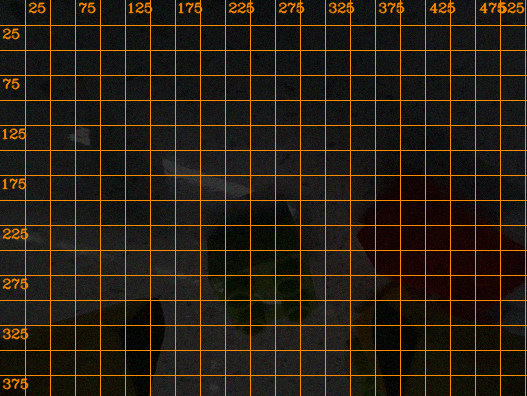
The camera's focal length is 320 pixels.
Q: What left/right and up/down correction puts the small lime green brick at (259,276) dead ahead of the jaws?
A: left: 0.003 metres / up: 0.005 metres
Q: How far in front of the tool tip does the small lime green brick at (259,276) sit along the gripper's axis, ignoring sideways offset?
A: 0.011 metres
